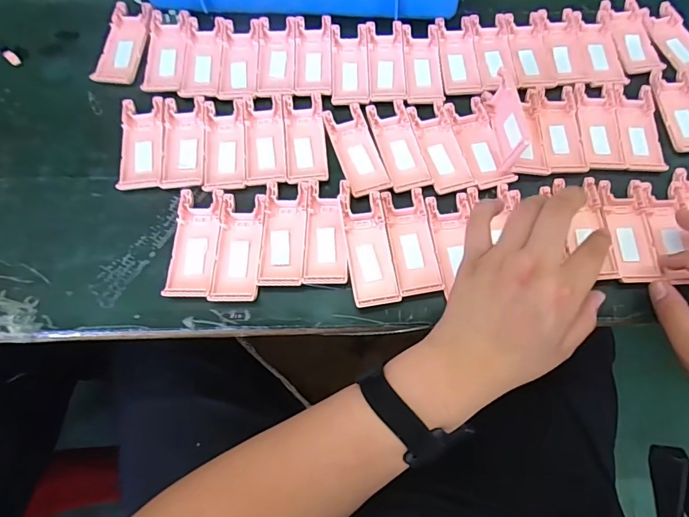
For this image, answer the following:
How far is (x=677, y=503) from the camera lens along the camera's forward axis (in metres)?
0.337

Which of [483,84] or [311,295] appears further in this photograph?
[483,84]

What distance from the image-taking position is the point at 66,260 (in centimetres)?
42.7

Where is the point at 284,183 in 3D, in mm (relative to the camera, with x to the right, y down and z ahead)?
(-55, -69, 443)

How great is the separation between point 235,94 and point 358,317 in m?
0.272

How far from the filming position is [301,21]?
1.723 ft

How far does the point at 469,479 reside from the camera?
43.5cm

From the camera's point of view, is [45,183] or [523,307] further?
[45,183]

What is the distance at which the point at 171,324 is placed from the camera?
0.398 m

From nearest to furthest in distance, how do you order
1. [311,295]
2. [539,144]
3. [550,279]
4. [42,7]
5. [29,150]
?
[550,279], [311,295], [539,144], [29,150], [42,7]

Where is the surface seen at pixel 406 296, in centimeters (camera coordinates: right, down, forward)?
(5.5, 3.4, 38.5)

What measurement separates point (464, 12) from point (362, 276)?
34.0 cm

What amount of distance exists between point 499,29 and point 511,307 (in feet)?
1.183

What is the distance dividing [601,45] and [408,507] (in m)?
0.527

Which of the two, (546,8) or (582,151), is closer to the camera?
(582,151)

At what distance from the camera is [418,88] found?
48.4 centimetres

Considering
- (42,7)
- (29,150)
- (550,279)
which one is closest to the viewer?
(550,279)

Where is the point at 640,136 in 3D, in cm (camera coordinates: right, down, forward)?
(30.2, -12.3, 43.9)

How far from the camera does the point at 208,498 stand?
0.312 metres

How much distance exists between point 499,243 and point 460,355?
88 mm

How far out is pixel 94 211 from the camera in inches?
17.57

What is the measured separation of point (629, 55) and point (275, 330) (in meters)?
0.477

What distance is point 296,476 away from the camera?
310 millimetres
